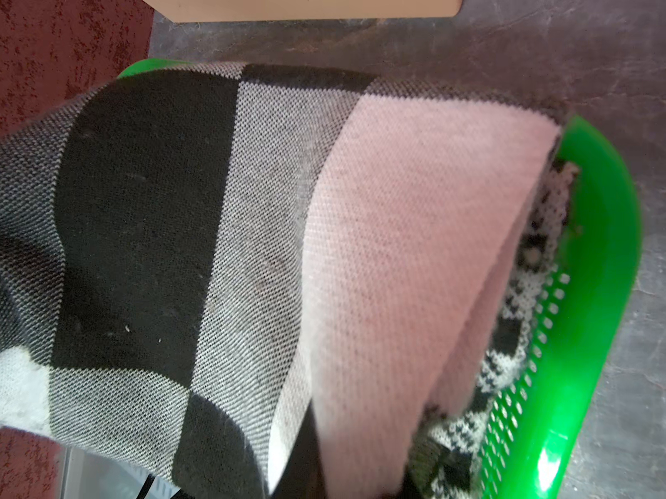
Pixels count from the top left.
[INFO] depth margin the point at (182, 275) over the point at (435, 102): 0.050m
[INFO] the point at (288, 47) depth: 0.280m
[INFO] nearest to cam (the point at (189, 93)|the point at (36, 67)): the point at (189, 93)
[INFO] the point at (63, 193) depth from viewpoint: 0.152m
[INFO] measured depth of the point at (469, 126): 0.089m
